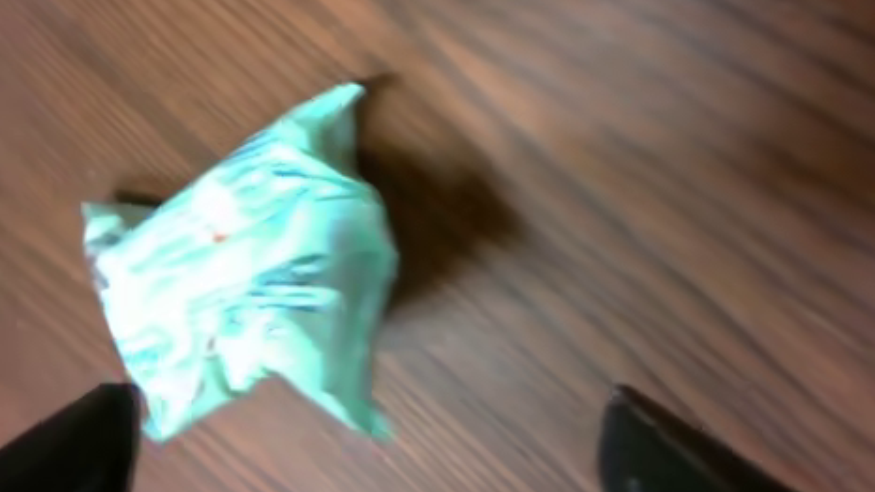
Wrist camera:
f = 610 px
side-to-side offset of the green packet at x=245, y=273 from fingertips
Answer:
29 mm to the left
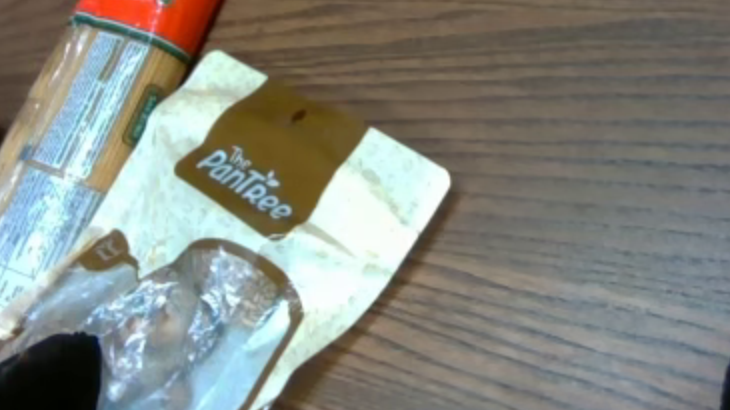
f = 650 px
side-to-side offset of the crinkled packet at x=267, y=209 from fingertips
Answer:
61 mm to the left
